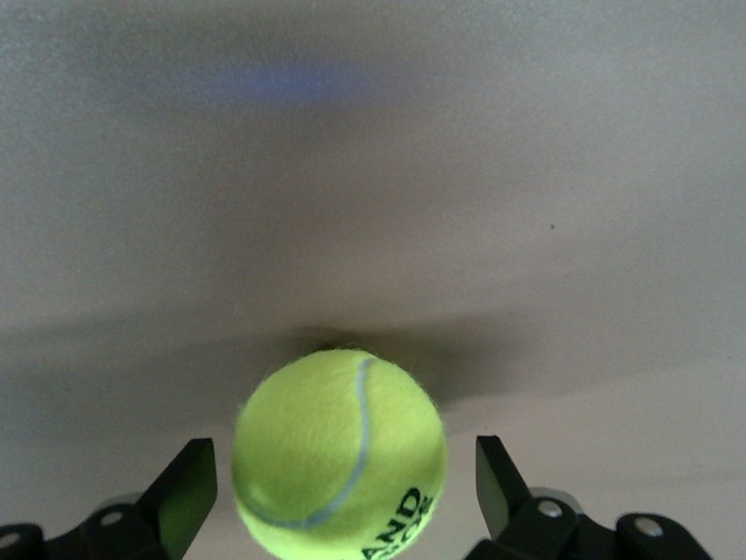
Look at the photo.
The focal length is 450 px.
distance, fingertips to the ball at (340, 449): 0.044 metres
